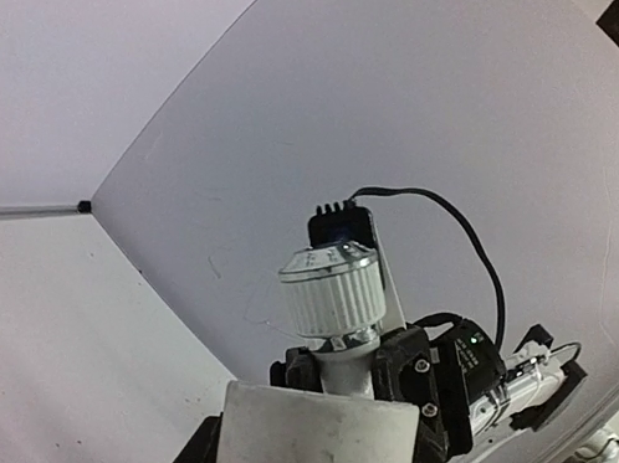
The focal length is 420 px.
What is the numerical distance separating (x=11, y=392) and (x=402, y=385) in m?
0.44

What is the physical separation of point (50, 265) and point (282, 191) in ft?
1.38

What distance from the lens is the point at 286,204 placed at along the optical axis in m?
0.75

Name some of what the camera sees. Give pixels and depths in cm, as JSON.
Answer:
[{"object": "knob", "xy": [330, 293], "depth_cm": 14.7}, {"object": "stubby white pipe fitting", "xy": [317, 451], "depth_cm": 7.3}]

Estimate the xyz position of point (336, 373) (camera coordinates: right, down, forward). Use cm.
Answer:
(1.0, 5.2, 14.8)

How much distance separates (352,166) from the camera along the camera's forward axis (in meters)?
0.72

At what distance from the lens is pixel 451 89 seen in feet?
2.22

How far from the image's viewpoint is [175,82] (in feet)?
2.51

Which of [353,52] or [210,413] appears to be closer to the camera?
[210,413]

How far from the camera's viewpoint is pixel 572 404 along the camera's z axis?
0.67 metres

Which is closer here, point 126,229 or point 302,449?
point 302,449

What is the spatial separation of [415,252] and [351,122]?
0.25 meters

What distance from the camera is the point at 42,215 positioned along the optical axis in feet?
2.18

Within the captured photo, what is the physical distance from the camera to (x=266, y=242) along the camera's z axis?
2.504ft

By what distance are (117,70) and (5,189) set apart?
0.28m

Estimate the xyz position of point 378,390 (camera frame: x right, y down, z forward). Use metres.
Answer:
(0.025, 0.058, 0.145)

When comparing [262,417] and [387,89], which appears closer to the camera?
[262,417]

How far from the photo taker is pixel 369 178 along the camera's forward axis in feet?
2.36
